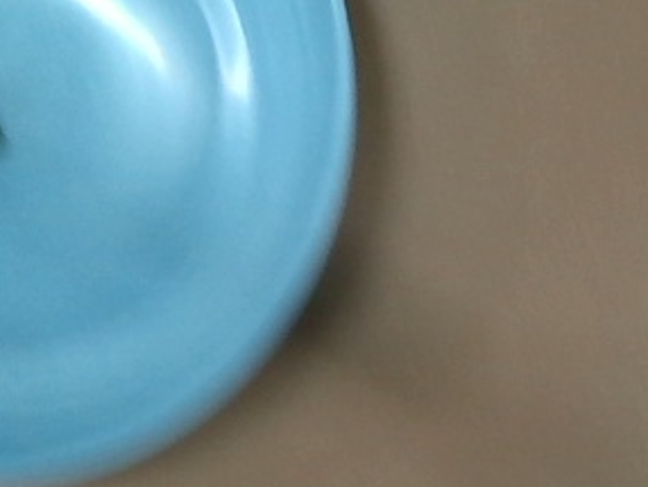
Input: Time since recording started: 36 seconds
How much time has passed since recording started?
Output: 36 seconds have passed since recording started.
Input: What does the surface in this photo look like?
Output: It is a plain brown surface.
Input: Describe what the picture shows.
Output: A slightly blurry close-up shows part of a shiny, round blue plate on a plain brown surface.
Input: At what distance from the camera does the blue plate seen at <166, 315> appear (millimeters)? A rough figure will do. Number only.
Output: 239
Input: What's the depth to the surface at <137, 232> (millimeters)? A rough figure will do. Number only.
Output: 243
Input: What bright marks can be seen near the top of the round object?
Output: Shiny white light reflections
